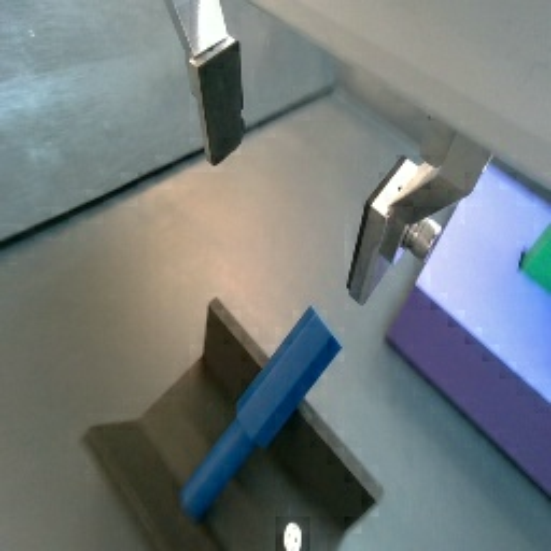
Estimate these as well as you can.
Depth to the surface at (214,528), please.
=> The camera is 17.7 centimetres from the surface at (214,528).
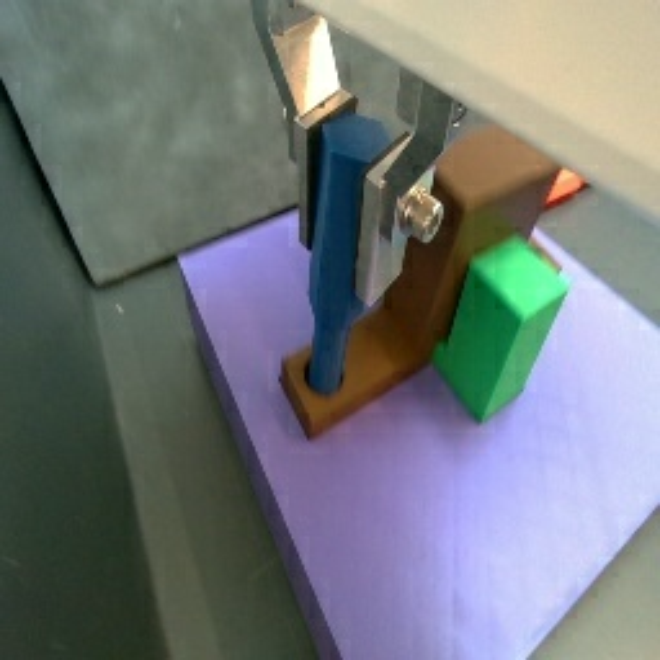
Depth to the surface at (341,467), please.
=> The camera is 18.2 centimetres from the surface at (341,467).
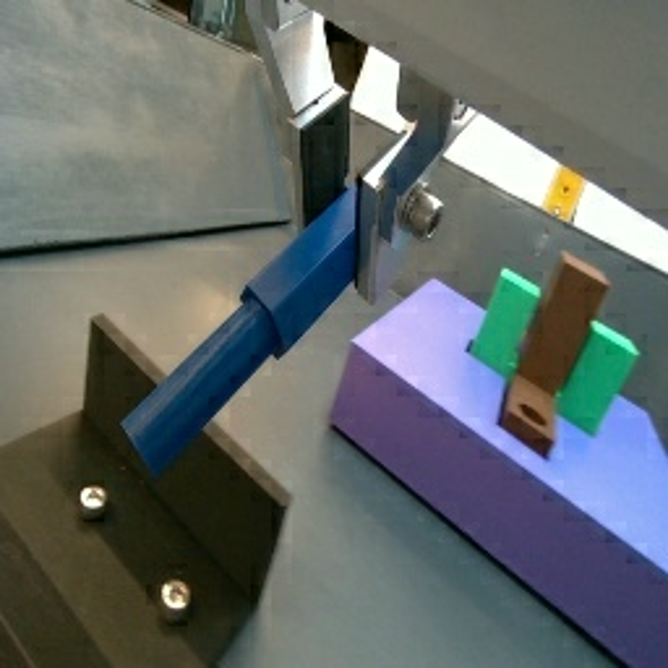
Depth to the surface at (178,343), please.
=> The camera is 30.0 centimetres from the surface at (178,343).
